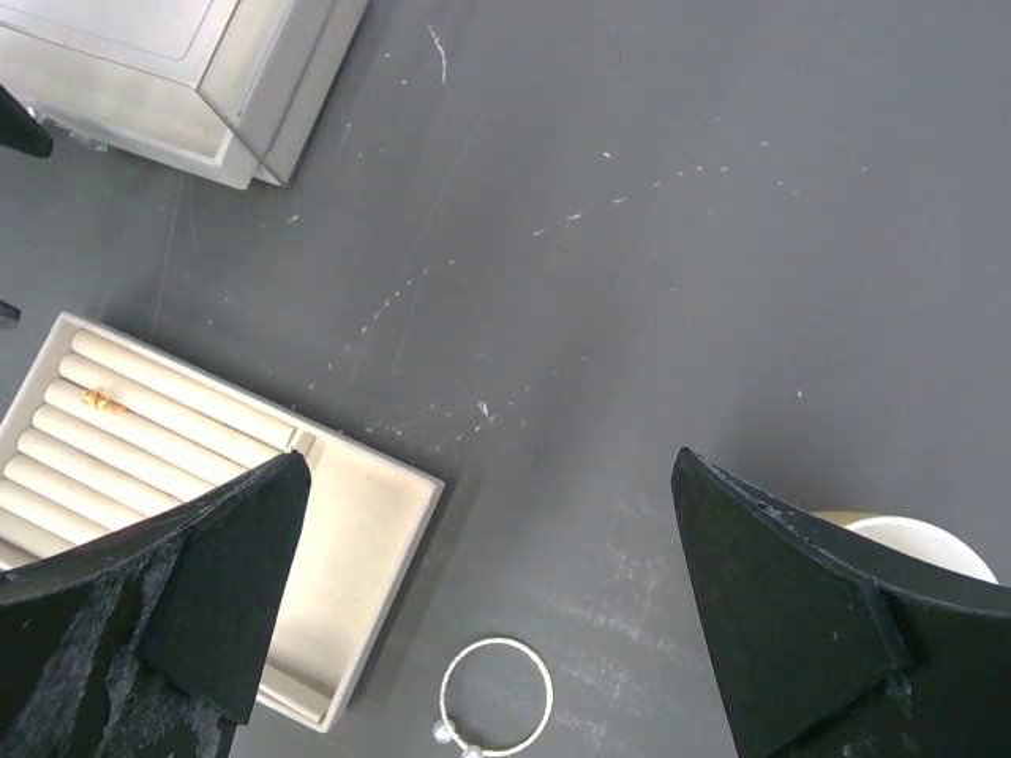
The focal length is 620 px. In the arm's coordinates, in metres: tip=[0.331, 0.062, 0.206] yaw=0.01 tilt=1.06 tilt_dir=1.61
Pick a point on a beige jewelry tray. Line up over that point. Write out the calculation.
Beige jewelry tray: pixel (89, 469)
Spot straight below the gripper: (509, 486)
Error right in the image ≈ -0.230 m
Error up in the image ≈ 0.006 m
Image right, in the arm's axes = (cos(yaw), sin(yaw)) = (cos(0.01), sin(0.01)) = (1.000, 0.010)
Image up, in the arm's axes = (-sin(yaw), cos(yaw)) = (-0.010, 1.000)
Move = error right * image right + error up * image up = -0.230 * (1.000, 0.010) + 0.006 * (-0.010, 1.000) = (-0.230, 0.004) m
Goal = tip + move = (0.331, 0.062) + (-0.230, 0.004) = (0.101, 0.066) m
Distance to move = sqrt((-0.230)^2 + 0.004^2) = 0.230 m
Already lined up (within 0.02 m)? 0.230 >= 0.02, so no
